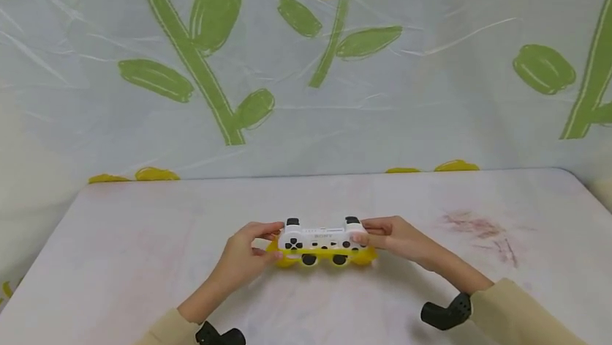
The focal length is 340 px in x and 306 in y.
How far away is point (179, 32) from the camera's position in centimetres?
48.3

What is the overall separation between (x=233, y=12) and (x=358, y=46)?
0.187m

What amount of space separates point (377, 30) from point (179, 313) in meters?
0.472

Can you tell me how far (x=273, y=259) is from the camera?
1.710ft

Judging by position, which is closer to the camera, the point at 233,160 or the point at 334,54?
the point at 334,54

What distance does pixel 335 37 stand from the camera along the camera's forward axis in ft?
1.578

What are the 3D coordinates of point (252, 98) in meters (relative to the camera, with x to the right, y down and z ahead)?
(-0.092, -0.138, 0.568)

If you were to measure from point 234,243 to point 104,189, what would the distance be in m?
0.422

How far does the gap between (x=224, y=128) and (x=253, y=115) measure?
0.066 m

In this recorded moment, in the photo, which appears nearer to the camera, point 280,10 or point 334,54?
point 280,10

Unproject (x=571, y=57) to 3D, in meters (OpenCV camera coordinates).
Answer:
(0.397, -0.190, 0.526)

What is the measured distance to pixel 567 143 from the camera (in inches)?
26.28

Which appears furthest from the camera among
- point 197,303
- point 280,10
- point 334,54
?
point 334,54

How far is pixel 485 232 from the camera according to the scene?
0.616 metres

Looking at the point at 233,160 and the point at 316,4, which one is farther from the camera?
the point at 233,160

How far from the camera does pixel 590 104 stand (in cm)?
59.5

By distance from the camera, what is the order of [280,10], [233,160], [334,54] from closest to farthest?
[280,10]
[334,54]
[233,160]

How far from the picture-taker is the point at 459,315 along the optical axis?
432mm

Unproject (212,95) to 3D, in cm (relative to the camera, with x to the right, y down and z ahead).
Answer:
(-16.1, -14.3, 56.6)

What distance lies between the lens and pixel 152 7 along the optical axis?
17.69 inches

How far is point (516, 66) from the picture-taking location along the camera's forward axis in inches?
21.21

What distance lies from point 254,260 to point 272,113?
26.9cm

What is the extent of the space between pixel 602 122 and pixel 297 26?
1.843ft
